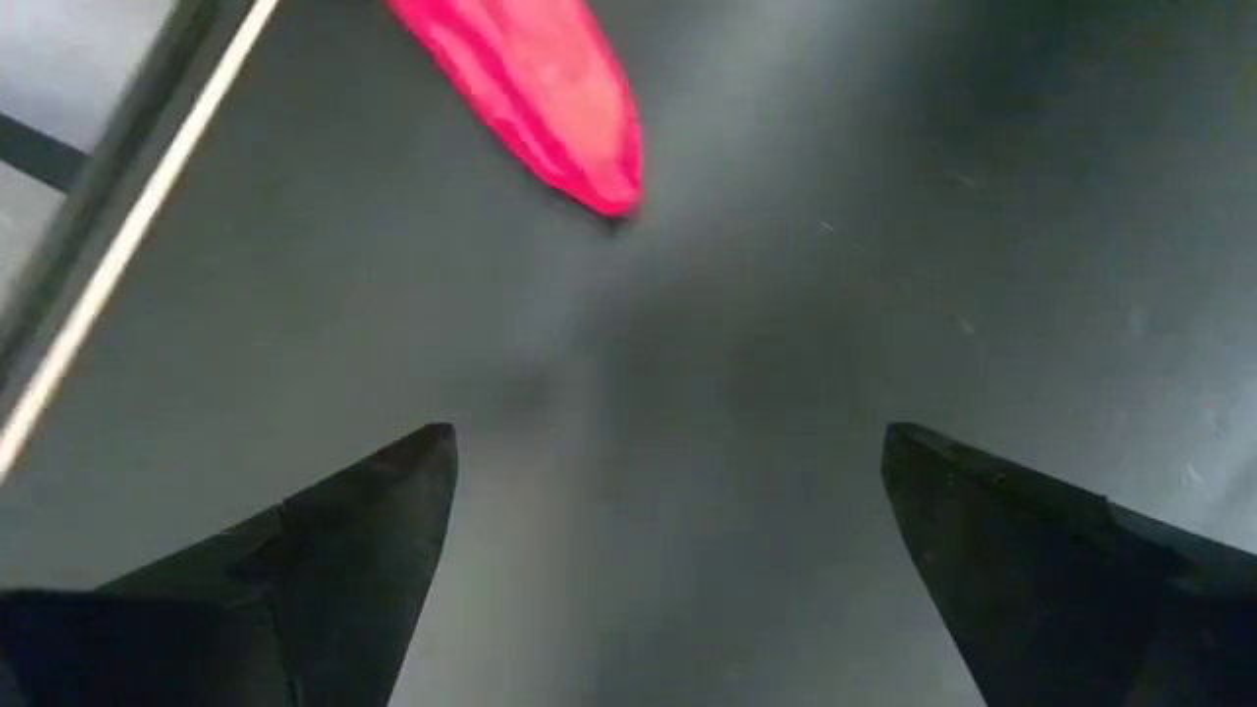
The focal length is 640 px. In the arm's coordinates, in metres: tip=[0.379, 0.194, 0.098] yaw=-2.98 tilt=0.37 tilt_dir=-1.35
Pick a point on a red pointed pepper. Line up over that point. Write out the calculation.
Red pointed pepper: at (521, 50)
Where the gripper would land: (664, 412)
Offset right in the picture ~ -0.040 m
Offset up in the picture ~ 0.099 m
Picture right, in the arm's axes = (cos(yaw), sin(yaw)) = (cos(-2.98), sin(-2.98)) = (-0.987, -0.161)
Picture up, in the arm's axes = (-sin(yaw), cos(yaw)) = (0.161, -0.987)
Move = offset right * picture right + offset up * picture up = -0.040 * (-0.987, -0.161) + 0.099 * (0.161, -0.987) = (0.055, -0.091) m
New position = tip + move = (0.379, 0.194) + (0.055, -0.091) = (0.434, 0.103) m
Distance to move = sqrt(0.055**2 + (-0.091)**2) = 0.106 m
Lined up before moving (within 0.02 m)? 0.106 >= 0.02, so no
